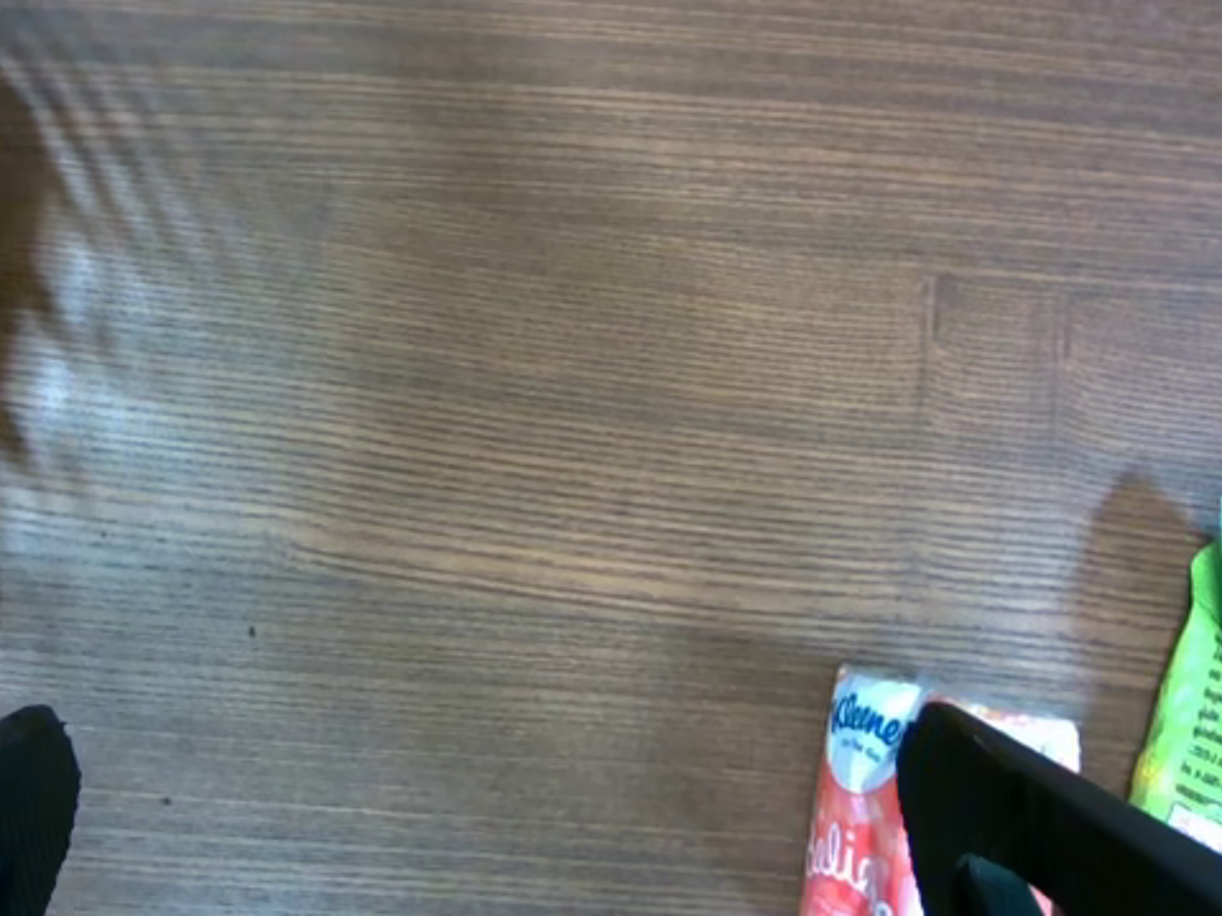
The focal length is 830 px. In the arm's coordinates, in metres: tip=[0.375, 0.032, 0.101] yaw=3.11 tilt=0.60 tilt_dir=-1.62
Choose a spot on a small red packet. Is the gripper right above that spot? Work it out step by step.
Small red packet: at (861, 815)
Where the gripper would land: (485, 659)
Offset right in the image ~ 0.081 m
Offset up in the image ~ -0.030 m
Image right, in the arm's axes = (cos(yaw), sin(yaw)) = (cos(3.11), sin(3.11)) = (-1.000, 0.032)
Image up, in the arm's axes = (-sin(yaw), cos(yaw)) = (-0.032, -1.000)
Move = offset right * image right + offset up * image up = 0.081 * (-1.000, 0.032) + (-0.030) * (-0.032, -1.000) = (-0.080, 0.033) m
Goal = tip + move = (0.375, 0.032) + (-0.080, 0.033) = (0.295, 0.065) m
Distance to move = sqrt((-0.080)**2 + 0.033**2) = 0.087 m
Lined up (within 0.02 m)? 0.087 >= 0.02, so no
